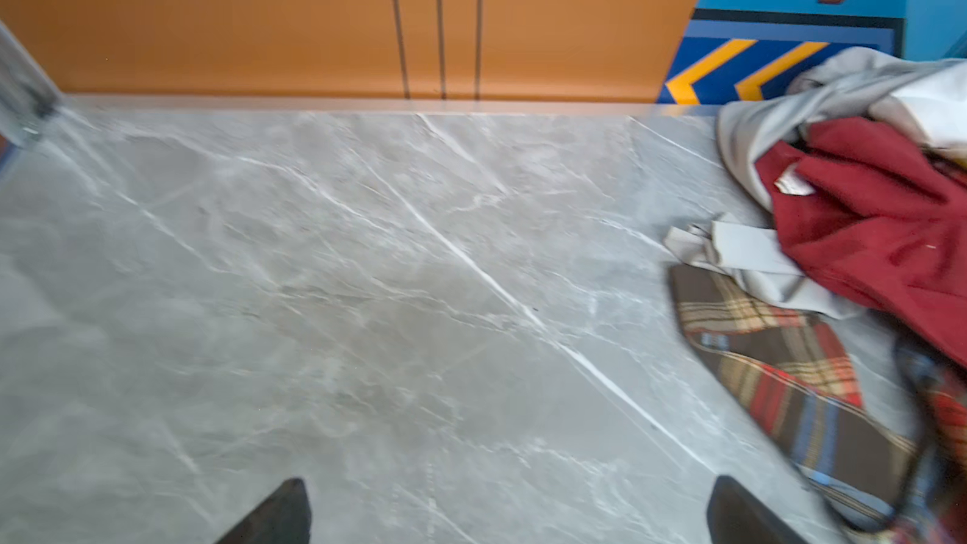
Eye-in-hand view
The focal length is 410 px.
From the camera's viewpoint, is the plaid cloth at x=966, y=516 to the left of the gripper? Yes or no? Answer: no
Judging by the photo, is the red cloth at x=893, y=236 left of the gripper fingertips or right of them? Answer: right
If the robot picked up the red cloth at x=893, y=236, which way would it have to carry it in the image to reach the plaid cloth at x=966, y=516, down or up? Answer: down
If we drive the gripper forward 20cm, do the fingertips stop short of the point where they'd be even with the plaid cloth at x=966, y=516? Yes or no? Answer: no
